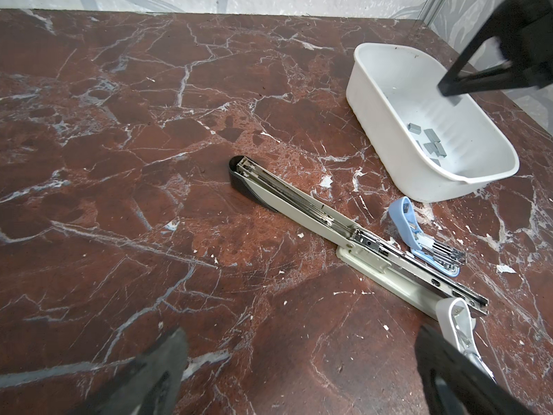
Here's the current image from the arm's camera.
Q: Measured horizontally, which side edge of the photo is a shorter distance from the blue stapler near (x=414, y=234): right or left?
[A] right
[B] left
A: [A]
Q: If the long stapler near (x=329, y=215) and the blue stapler near (x=414, y=234) got mixed up and traded places, where would the long stapler near (x=329, y=215) sit relative to the blue stapler near (x=414, y=234) afterward, left or right?
[A] right
[B] left
A: [A]
